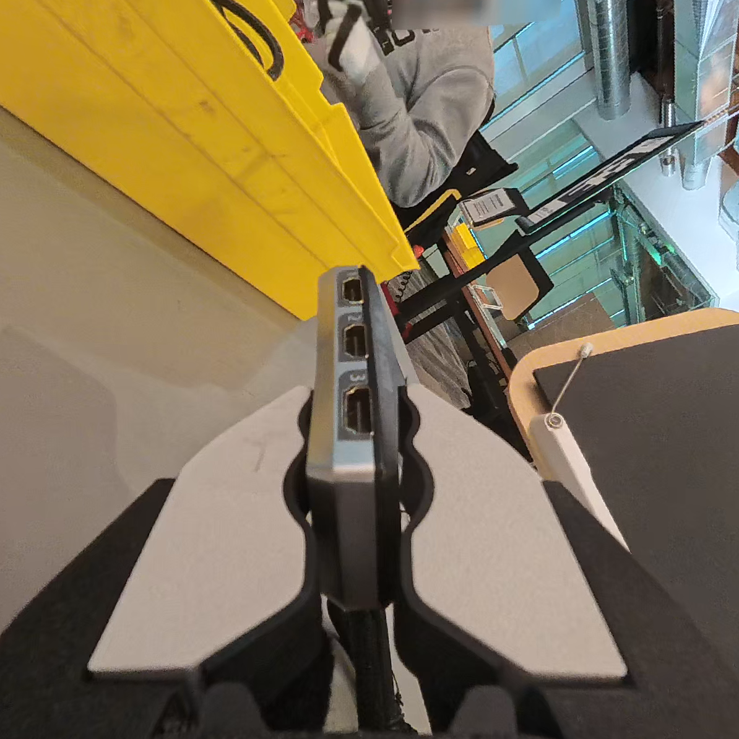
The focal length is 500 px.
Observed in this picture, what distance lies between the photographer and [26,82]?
23.2cm

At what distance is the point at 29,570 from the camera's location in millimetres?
134

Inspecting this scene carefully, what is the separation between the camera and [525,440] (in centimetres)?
38.0

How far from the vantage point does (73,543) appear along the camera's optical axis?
0.149m

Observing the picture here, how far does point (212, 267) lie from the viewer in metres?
0.333

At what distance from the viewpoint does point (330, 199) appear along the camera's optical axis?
1.039ft

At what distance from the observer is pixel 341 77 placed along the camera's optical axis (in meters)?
1.030

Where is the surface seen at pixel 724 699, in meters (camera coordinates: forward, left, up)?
(0.056, -0.043, -0.040)

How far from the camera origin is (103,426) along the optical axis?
0.610ft

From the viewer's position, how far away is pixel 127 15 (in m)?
0.220
